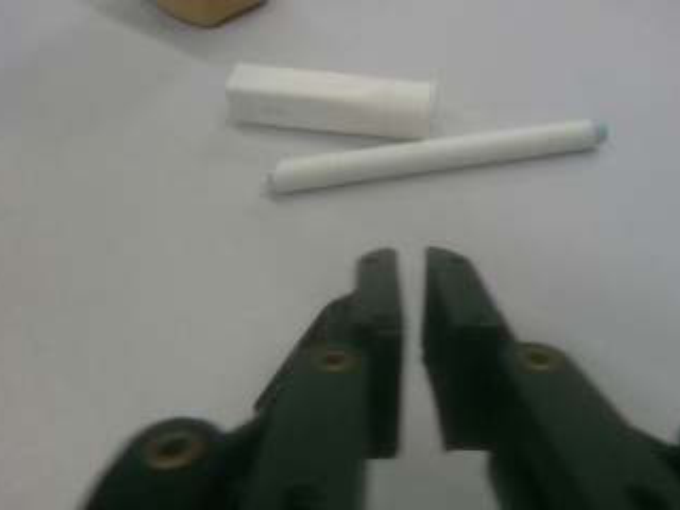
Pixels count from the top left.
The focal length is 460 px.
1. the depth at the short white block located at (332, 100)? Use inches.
7.8
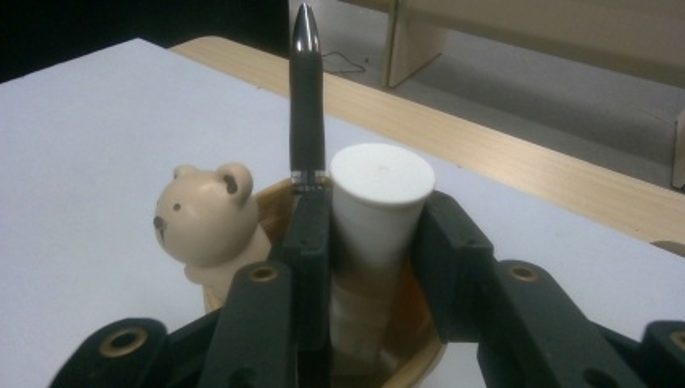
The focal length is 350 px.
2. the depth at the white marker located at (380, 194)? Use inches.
2.9
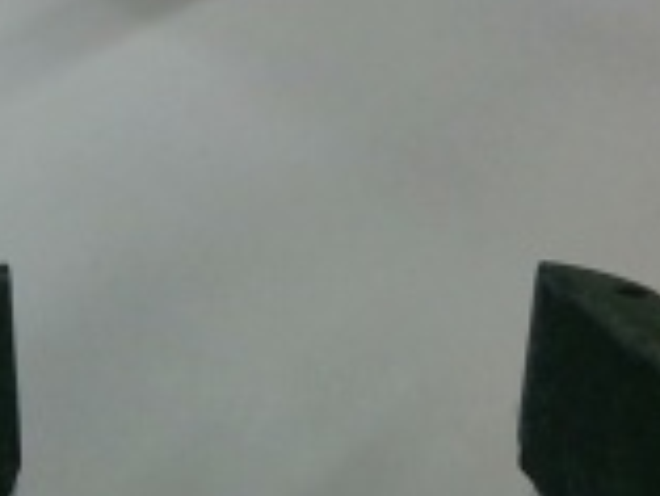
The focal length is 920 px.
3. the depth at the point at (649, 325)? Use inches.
3.5
